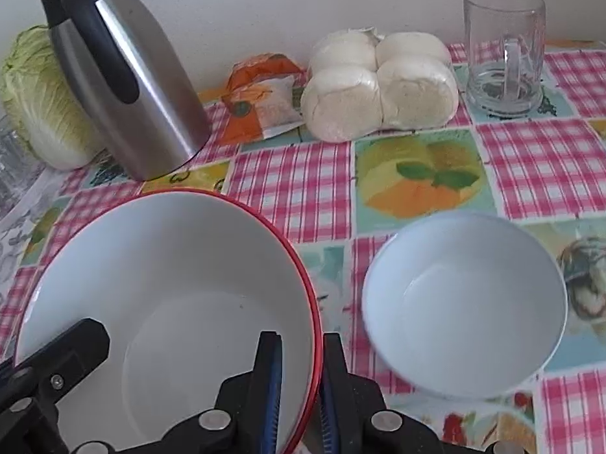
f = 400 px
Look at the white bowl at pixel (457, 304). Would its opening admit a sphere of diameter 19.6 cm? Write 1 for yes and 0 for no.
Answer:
0
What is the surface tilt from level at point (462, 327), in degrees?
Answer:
1
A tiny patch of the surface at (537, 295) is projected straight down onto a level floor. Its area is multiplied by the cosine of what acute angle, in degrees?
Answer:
47
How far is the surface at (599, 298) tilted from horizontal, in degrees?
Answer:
0
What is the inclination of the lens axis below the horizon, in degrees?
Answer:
48
